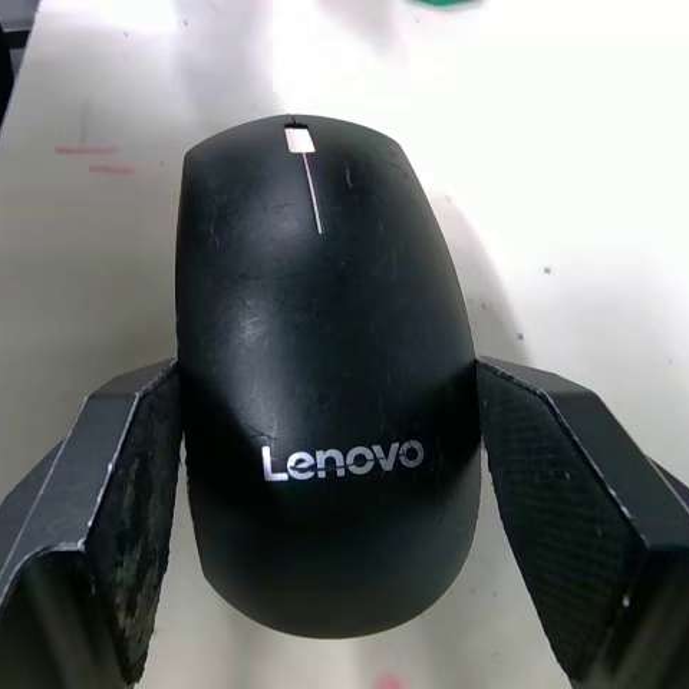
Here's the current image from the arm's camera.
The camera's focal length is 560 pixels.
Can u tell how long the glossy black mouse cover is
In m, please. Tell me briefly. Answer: Somewhere around 0.101m.
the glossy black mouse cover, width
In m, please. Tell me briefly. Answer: Around 0.051m, I'd say.
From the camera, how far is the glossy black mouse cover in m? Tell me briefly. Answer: Close to 0.085m.
